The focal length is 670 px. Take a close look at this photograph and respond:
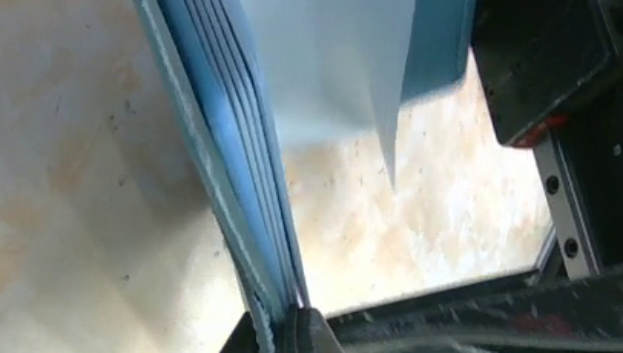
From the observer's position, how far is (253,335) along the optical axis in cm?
12.3

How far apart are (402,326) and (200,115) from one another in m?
0.065

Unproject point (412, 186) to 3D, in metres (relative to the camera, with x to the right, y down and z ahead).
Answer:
(0.047, 0.005, 0.315)

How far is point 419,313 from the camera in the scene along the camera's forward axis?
0.145 meters

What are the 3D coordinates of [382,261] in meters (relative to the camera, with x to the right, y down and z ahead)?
(0.031, 0.038, 0.295)

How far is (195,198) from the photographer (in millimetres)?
197

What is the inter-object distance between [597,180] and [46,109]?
0.490 ft

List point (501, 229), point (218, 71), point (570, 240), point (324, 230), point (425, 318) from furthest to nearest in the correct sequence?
point (501, 229) > point (324, 230) > point (570, 240) > point (425, 318) > point (218, 71)

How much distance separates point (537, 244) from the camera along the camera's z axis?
0.484m

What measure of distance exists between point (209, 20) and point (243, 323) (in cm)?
5.9

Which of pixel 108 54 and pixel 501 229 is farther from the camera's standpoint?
pixel 501 229

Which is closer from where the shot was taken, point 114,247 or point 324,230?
point 114,247

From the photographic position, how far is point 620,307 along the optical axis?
0.420 ft

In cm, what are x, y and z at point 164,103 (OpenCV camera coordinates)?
(-4.1, -2.0, 18.7)

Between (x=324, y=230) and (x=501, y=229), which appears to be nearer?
(x=324, y=230)

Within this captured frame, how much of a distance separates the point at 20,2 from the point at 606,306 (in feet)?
0.462

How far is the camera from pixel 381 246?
29.3 centimetres

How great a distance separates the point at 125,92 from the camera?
0.576 feet

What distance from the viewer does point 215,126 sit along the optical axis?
0.120 metres

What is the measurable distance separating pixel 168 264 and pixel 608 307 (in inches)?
4.56

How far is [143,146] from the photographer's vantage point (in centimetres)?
18.1

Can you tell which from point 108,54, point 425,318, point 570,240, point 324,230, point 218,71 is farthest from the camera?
point 324,230
